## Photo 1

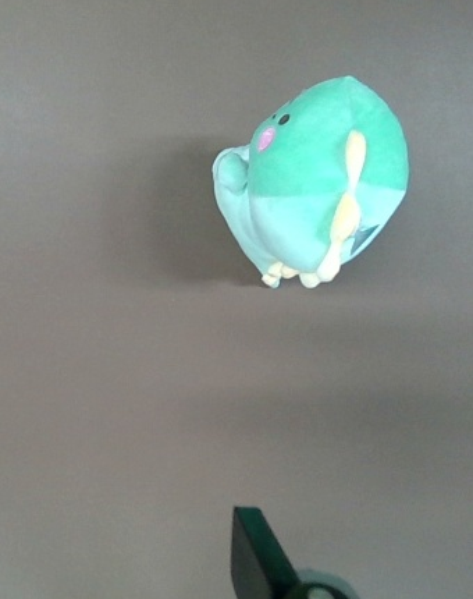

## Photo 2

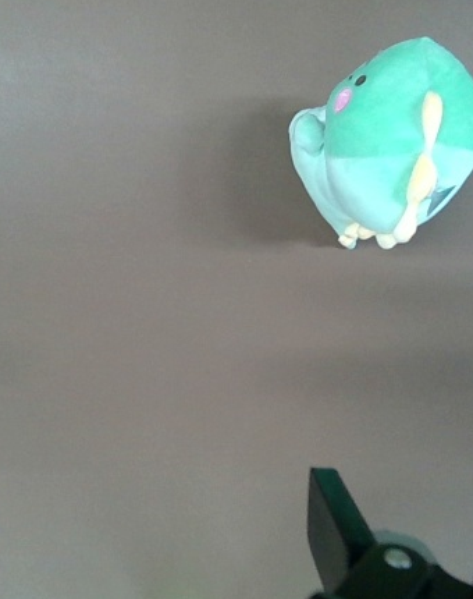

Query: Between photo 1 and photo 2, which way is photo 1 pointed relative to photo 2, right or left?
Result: Right
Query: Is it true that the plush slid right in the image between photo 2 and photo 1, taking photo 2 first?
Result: No
